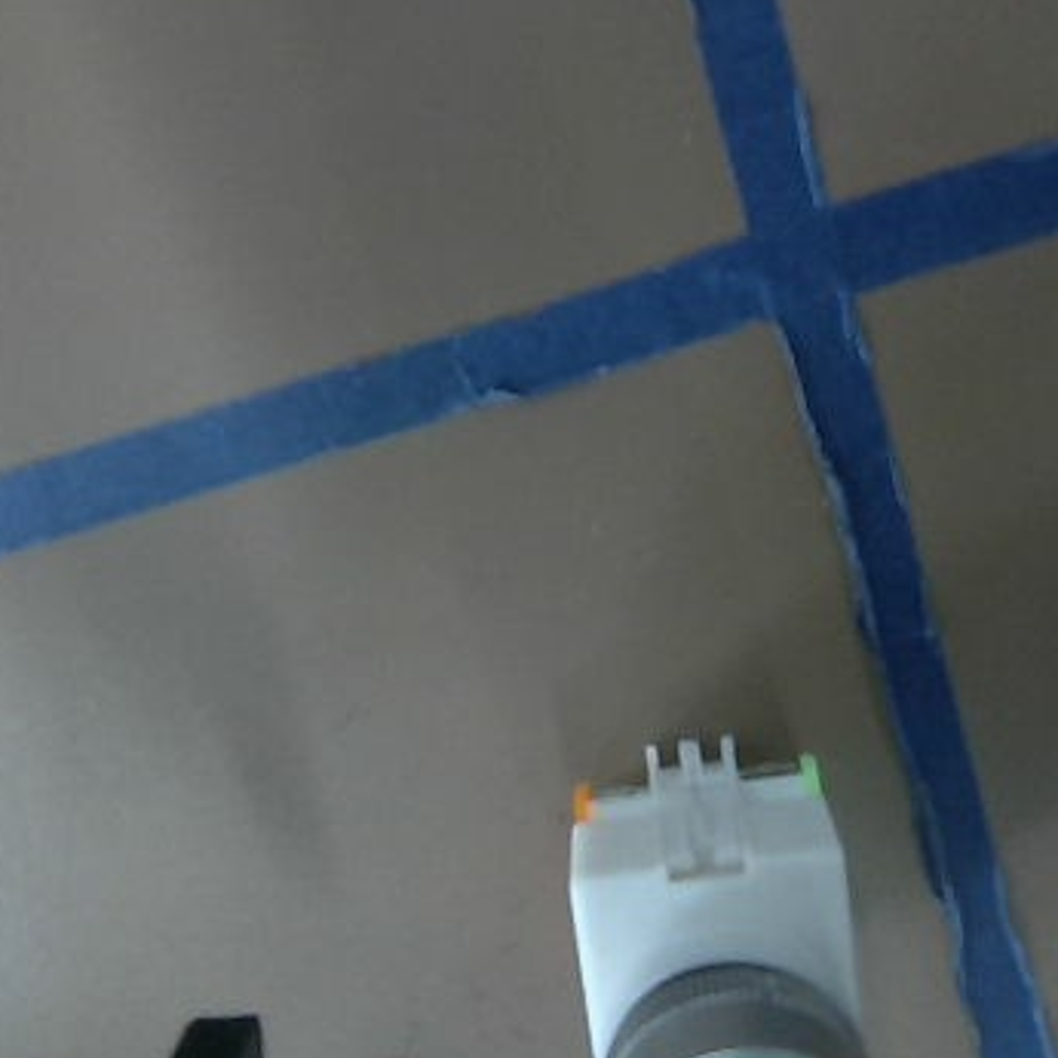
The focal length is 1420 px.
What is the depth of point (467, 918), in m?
0.189
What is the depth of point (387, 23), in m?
0.160
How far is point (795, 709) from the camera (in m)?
0.181
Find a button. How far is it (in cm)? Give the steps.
Location: (713, 1007)
Edge pixels: (588, 1019), (859, 992)
Apparent size = √((859 - 588)² + (1019 - 992)²) = 272 px
Physical size ≈ 2.8 cm
Depth = focal length · physical size / apparent size = 1420 · 2.8 / 272 = 14.6 cm
